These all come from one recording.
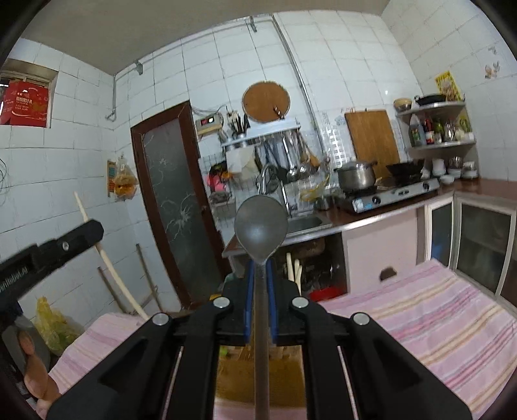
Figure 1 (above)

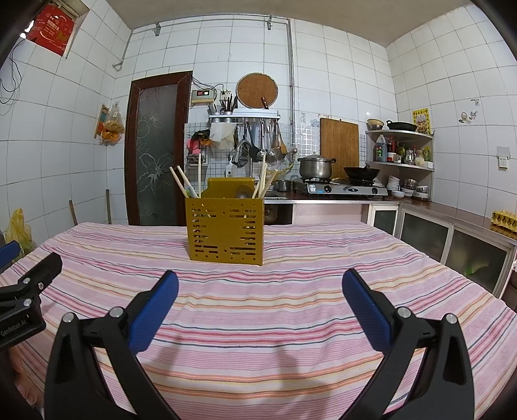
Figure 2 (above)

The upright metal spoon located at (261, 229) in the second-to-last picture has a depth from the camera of 0.13 metres.
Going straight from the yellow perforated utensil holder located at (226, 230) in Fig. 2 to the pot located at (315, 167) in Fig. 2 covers 1.13 metres.
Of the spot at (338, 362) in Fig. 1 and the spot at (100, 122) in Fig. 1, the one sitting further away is the spot at (100, 122) in Fig. 1.
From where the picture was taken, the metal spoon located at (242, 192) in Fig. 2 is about 0.44 metres away.
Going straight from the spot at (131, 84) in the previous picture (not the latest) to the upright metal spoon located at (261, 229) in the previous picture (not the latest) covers 2.27 metres.
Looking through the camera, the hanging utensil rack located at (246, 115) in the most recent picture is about 1.53 metres away.
